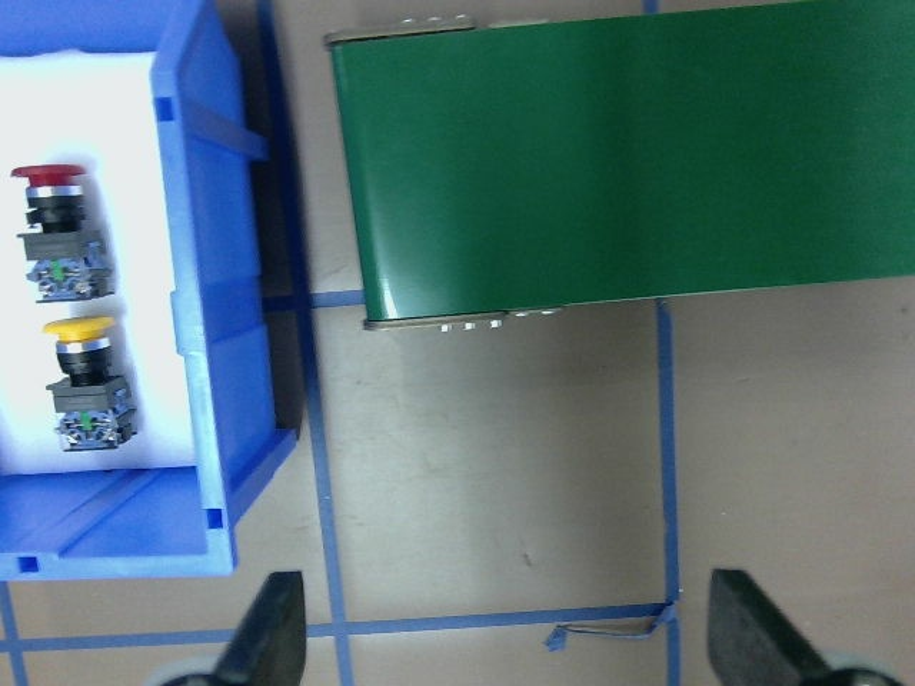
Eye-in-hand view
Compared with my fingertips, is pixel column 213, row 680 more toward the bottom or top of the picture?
bottom
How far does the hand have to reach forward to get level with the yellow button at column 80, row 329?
about 22.8 cm
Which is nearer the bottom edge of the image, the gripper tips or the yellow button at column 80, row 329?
the gripper tips
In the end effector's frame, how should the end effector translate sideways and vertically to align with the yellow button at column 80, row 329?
23.5 cm to the left and 4.1 cm up
